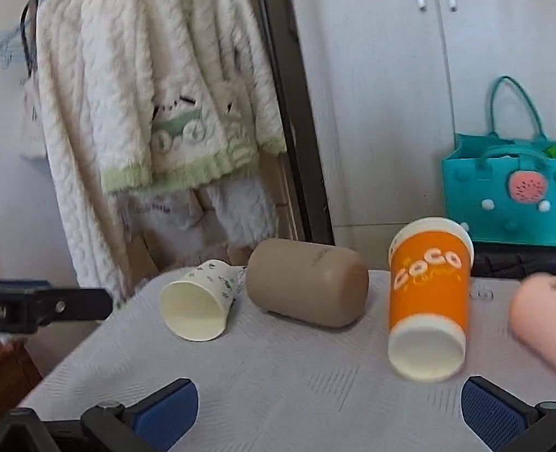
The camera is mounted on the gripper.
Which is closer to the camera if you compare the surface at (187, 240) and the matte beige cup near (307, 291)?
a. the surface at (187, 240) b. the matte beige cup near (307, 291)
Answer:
b
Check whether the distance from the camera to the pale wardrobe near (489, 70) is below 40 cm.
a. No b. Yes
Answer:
a
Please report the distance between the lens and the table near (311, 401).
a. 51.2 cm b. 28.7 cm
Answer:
b
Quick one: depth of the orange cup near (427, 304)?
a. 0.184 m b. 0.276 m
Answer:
b
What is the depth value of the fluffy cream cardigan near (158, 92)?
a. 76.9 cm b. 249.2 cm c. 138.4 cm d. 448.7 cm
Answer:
a
